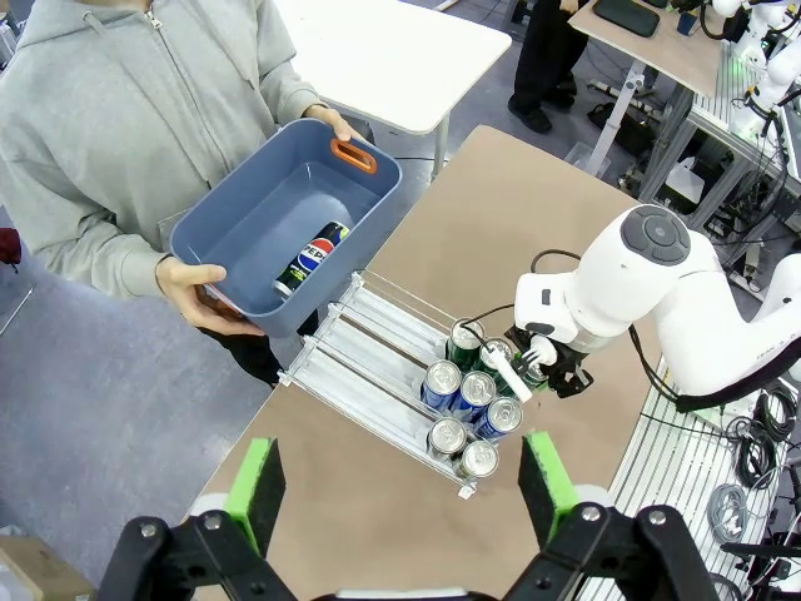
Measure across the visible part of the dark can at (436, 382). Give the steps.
Real size ~ 4.6 cm
Opposite edges: (425, 377), (454, 391)
Size in pixels = sqrt((454 - 425)**2 + (391 - 377)**2) = 32 px
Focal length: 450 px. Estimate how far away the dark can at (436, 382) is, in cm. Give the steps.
Depth = focal length * real size / size in pixels = 450 * 4.6 / 32 = 64.7 cm
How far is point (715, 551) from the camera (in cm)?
73.2
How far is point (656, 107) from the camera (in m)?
2.385
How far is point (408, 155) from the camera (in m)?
2.194
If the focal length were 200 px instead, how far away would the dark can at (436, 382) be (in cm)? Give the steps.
Depth = focal length * real size / size in pixels = 200 * 4.6 / 32 = 28.7 cm
